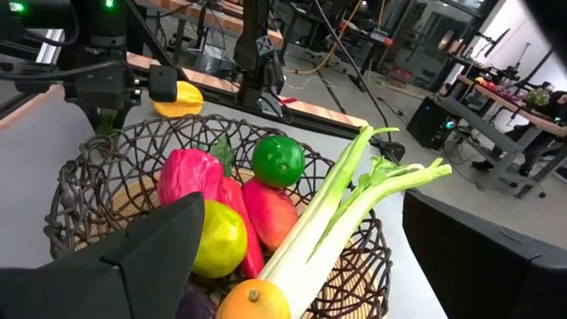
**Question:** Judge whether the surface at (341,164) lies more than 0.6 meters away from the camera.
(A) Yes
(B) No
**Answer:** B

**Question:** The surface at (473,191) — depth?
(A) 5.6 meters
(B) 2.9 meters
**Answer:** B

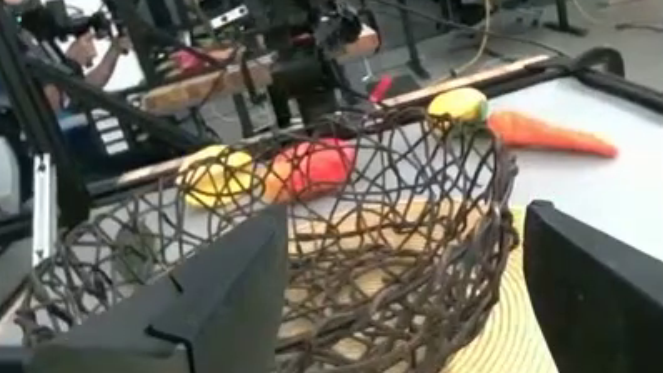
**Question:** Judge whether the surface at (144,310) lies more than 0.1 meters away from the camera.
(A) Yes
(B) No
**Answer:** B

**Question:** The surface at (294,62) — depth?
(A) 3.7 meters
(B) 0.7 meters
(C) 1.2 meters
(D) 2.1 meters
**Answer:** B

